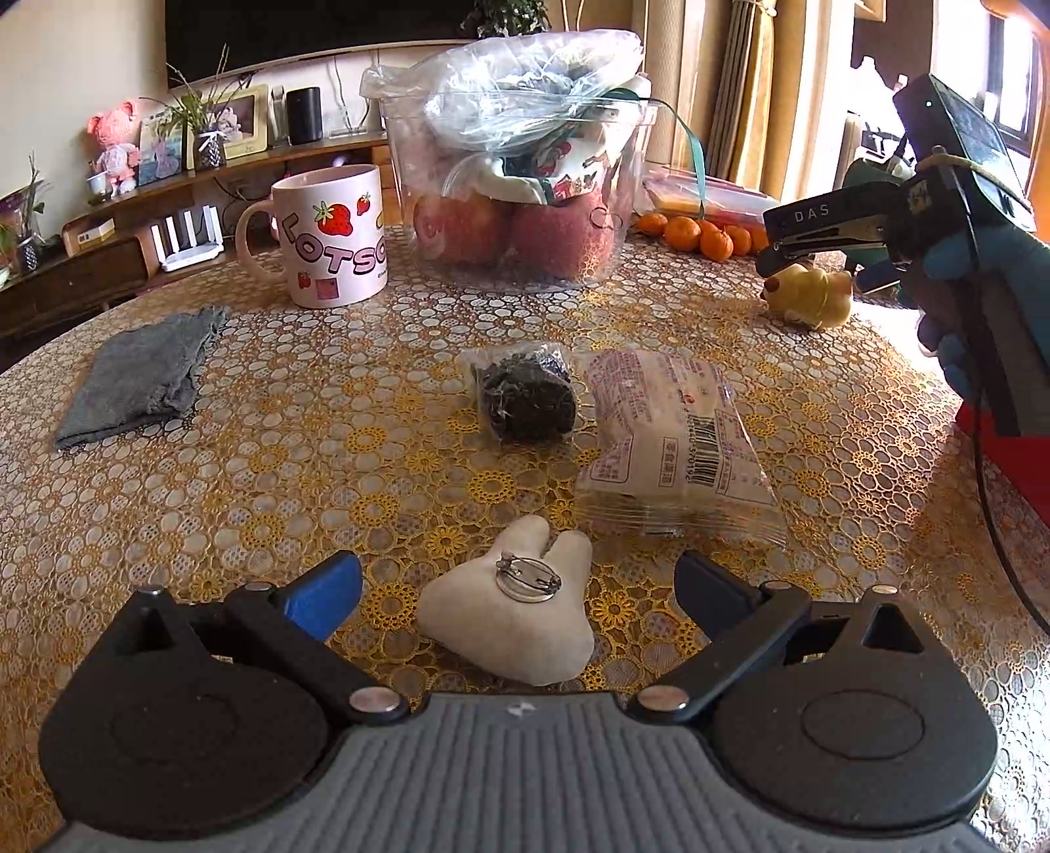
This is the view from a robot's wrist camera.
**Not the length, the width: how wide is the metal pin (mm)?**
18 mm

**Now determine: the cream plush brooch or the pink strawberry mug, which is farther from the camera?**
the pink strawberry mug

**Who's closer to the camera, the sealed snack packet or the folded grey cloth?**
the sealed snack packet

